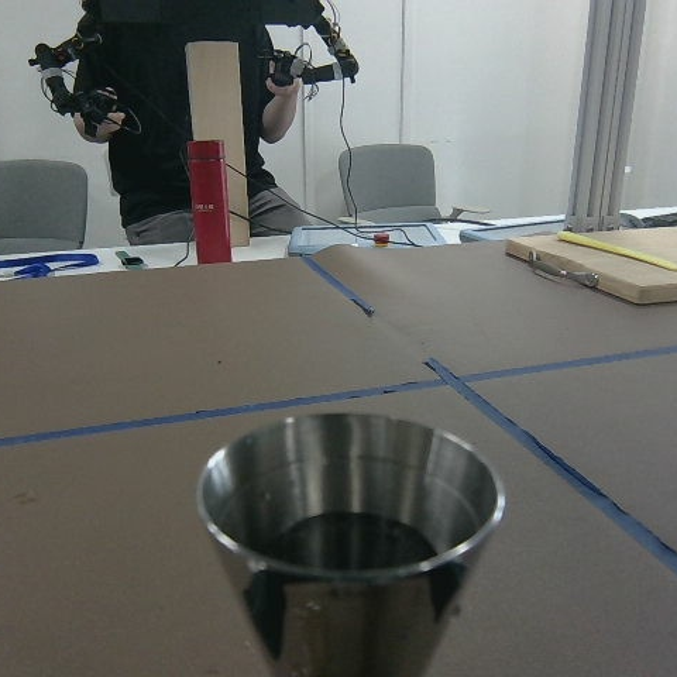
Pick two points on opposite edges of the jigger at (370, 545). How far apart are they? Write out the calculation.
Physical size ~ 3.7 cm
Opposite edges: (217, 545), (480, 545)
Size in pixels = 480 - 217 = 263 px
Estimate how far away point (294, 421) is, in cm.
12.2
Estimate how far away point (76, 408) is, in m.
0.41
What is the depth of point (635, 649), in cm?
22.0
